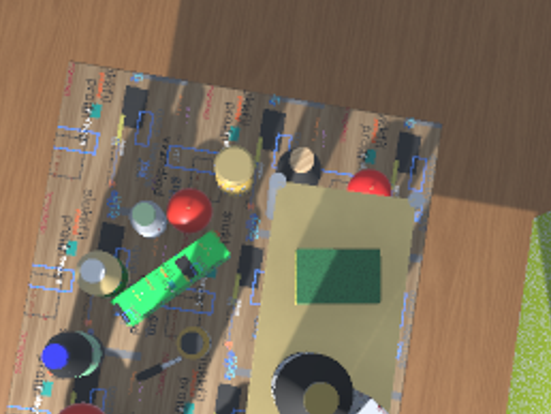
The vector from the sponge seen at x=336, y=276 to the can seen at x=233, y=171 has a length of 0.3 metres.
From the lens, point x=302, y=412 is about 1.0 metres away.
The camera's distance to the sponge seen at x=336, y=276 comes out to 1.2 metres.
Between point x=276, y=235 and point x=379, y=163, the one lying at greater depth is point x=379, y=163.
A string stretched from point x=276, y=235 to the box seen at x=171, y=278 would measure 0.3 metres.
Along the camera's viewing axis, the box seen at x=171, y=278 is 1.5 metres out.
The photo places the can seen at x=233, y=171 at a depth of 1.5 metres.
